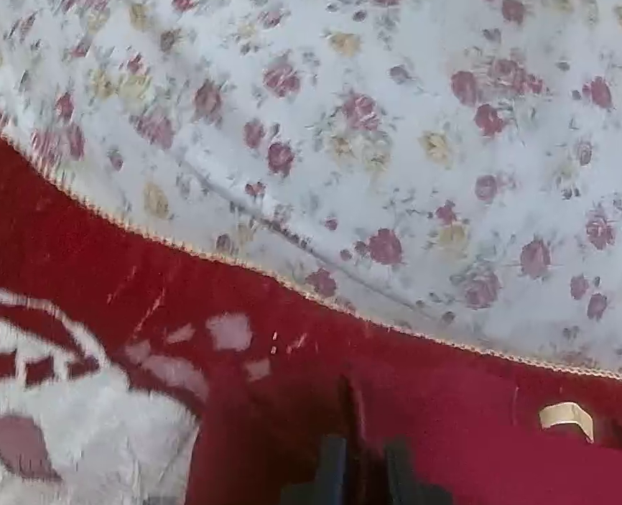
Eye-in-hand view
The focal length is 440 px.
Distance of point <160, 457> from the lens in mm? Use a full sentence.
The depth at point <160, 457> is 175 mm.
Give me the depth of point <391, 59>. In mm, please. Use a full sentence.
In camera coordinates, point <391, 59> has a depth of 301 mm.
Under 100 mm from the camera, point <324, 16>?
No.
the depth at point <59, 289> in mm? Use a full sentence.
Point <59, 289> has a depth from the camera of 267 mm.
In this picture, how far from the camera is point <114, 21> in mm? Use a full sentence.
From the lens, point <114, 21> is about 308 mm away.
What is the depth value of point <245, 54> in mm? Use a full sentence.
The camera sees point <245, 54> at a depth of 307 mm.
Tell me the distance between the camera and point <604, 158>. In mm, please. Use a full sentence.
The depth at point <604, 158> is 279 mm.
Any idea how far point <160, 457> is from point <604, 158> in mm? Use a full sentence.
Taking depth into account, point <160, 457> and point <604, 158> are 351 mm apart.
